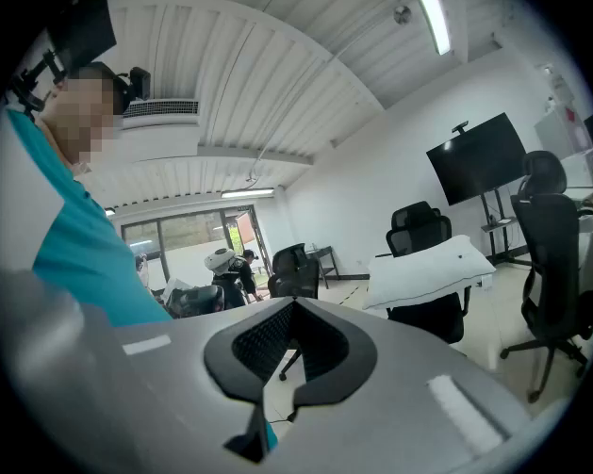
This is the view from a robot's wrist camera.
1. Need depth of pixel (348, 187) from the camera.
Its depth is about 2.54 metres.
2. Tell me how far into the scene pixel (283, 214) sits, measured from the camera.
About 4.08 metres from the camera.
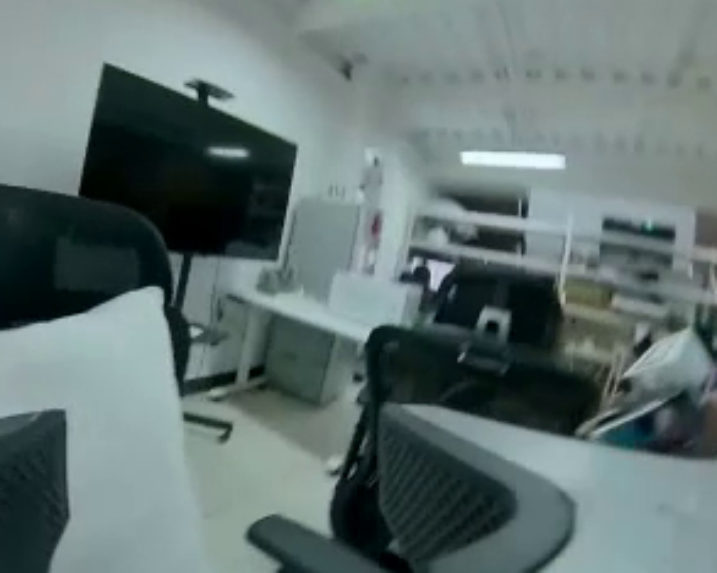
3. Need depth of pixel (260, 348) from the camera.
Its depth is about 2.61 metres.
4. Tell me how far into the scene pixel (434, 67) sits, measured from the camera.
About 3.01 metres from the camera.
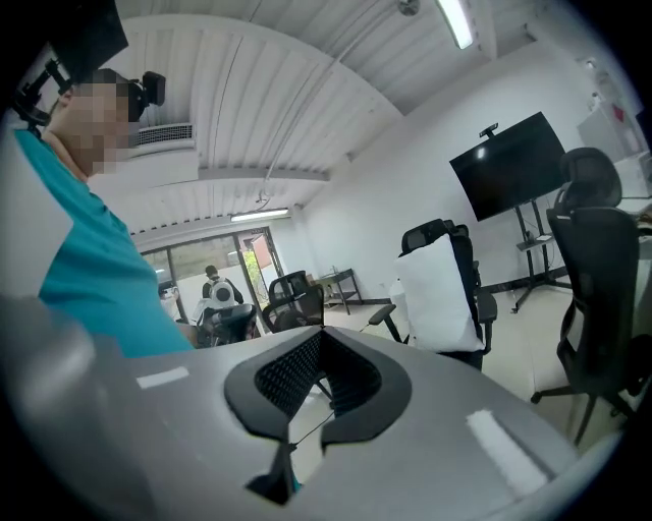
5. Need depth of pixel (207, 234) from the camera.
Its depth is about 3.06 metres.
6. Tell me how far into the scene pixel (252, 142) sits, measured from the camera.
About 1.62 metres from the camera.
